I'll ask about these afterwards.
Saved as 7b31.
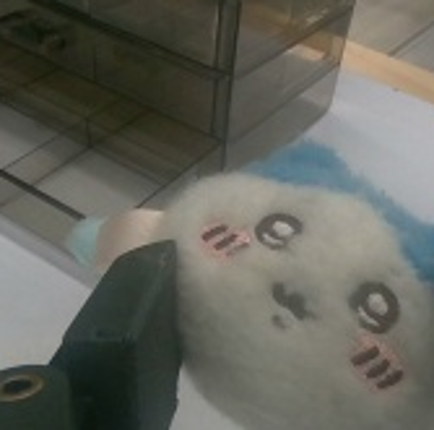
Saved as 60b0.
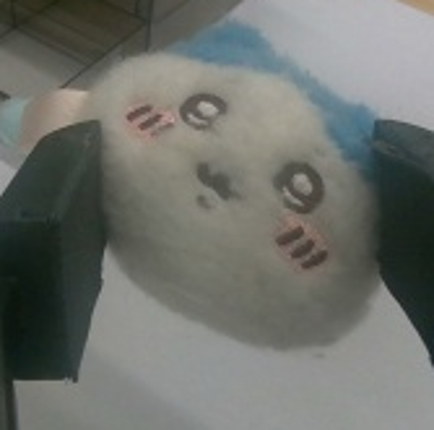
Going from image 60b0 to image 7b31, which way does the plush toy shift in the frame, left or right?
Right.
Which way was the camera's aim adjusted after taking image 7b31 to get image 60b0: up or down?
Down.
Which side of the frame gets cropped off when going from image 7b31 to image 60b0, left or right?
Left.
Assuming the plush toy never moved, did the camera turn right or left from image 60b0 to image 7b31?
Left.
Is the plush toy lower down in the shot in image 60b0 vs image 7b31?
No.
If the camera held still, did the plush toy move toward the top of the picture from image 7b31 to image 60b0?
Yes.
